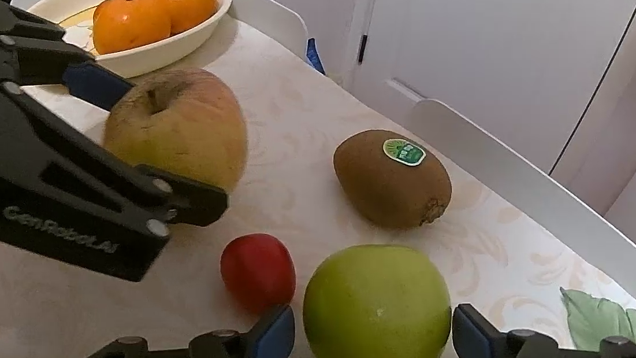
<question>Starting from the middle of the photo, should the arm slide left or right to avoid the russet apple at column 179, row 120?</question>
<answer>right</answer>
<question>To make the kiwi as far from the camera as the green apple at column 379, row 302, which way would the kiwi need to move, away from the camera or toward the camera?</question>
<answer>toward the camera</answer>
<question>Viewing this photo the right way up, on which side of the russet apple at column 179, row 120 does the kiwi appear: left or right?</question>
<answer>right</answer>
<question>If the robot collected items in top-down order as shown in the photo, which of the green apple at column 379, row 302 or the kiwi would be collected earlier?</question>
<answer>the kiwi</answer>
